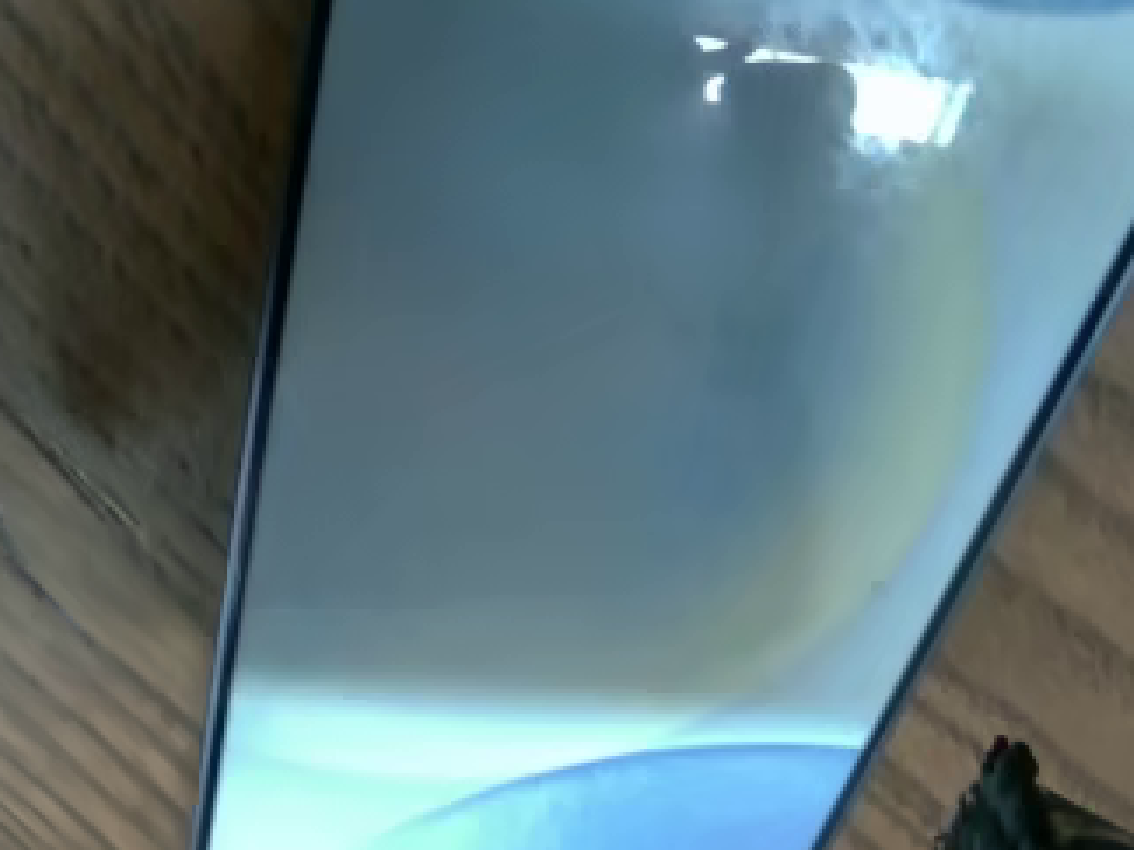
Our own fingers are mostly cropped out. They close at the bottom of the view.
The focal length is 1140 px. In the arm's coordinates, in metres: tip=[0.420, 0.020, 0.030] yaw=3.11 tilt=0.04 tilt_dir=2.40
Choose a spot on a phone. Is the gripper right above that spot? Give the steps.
Phone: pixel (778, 57)
Spot straight below the gripper: (410, 621)
Offset right in the image: about 0.029 m
Offset up in the image: about 0.058 m
Image right, in the arm's axes = (cos(yaw), sin(yaw)) = (cos(3.11), sin(3.11)) = (-1.000, 0.032)
Image up, in the arm's axes = (-sin(yaw), cos(yaw)) = (-0.032, -1.000)
Move = offset right * image right + offset up * image up = 0.029 * (-1.000, 0.032) + 0.058 * (-0.032, -1.000) = (-0.031, -0.057) m
Goal = tip + move = (0.420, 0.020) + (-0.031, -0.057) = (0.389, -0.037) m
Length of the move = sqrt((-0.031)^2 + (-0.057)^2) = 0.065 m
Lined up (within 0.02 m)? 0.065 >= 0.02, so no
